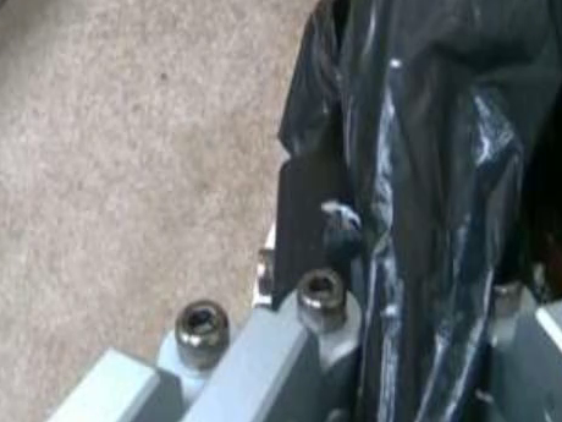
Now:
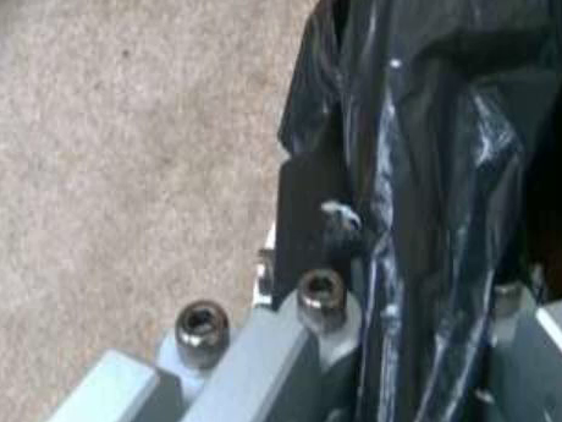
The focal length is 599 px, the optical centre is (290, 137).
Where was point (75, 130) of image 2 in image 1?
[114, 151]
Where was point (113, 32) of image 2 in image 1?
[150, 54]
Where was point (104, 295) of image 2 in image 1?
[143, 318]
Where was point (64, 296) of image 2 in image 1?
[103, 317]
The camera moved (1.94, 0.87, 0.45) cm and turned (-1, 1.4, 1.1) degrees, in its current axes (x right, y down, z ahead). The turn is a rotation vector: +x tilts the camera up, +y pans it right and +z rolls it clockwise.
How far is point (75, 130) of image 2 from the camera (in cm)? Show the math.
Match in image 1: (114, 151)
Lens distortion: small
Without the rotation = (114, 151) rotated by (1, -1.4, -1.1) degrees = (98, 144)
Disparity in x = 98 − 75 = 23 px
Pixels from centre = 98 − 290 = -192 px
Depth = (focal length × move right − pixels from centre × move ahead) ÷ disparity = (599 × 1.94 − (-192) × 0.45) ÷ 23 = (1162.06 − (-86.4)) ÷ 23 = 1248.46 ÷ 23 = 54.3 cm
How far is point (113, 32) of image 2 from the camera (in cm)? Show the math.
Match in image 1: (150, 54)
Lens distortion: small, but non-square pixels can throw off triangulation
Depth ≈ 59.4 cm
